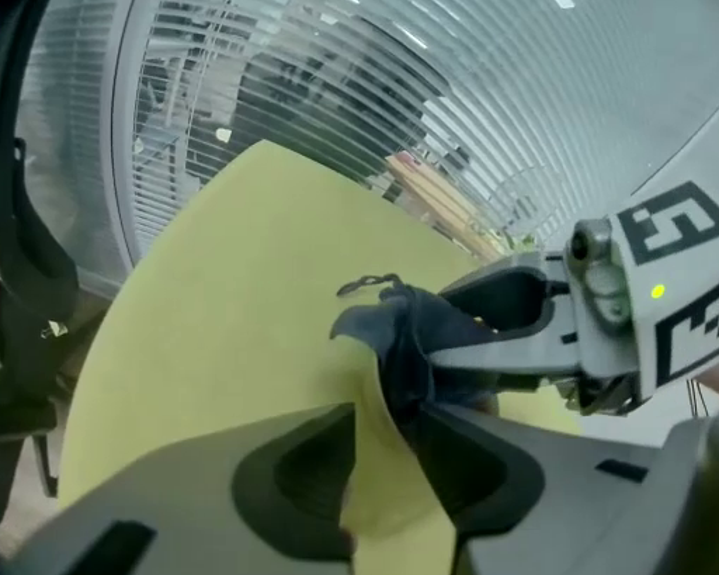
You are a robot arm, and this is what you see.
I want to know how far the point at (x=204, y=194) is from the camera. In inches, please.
6.9
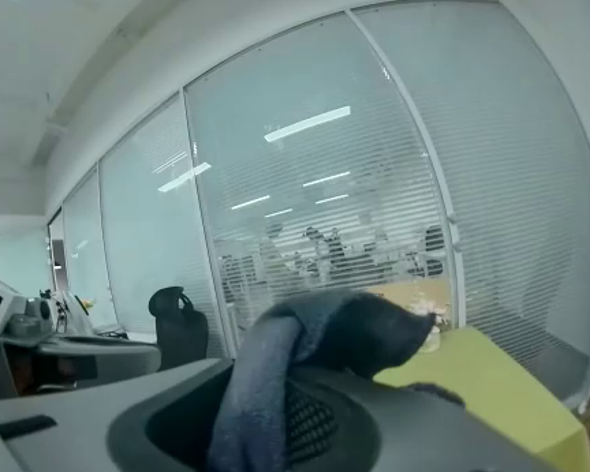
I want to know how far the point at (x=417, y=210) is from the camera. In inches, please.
31.5
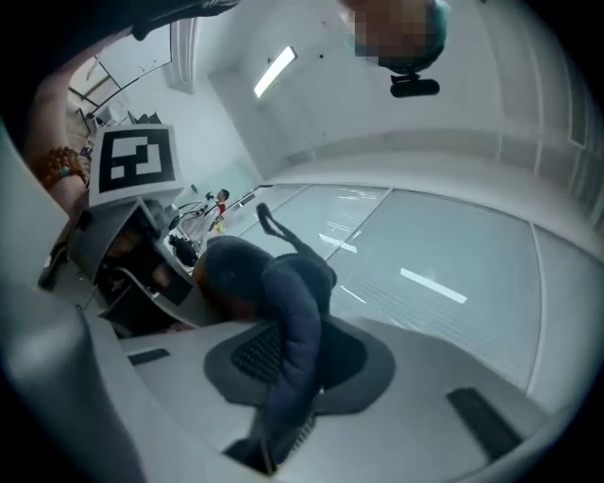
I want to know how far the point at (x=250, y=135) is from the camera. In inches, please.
106.5
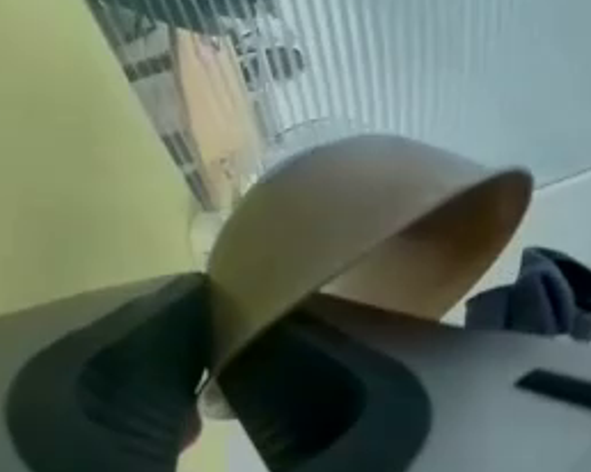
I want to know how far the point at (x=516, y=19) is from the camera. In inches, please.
18.4
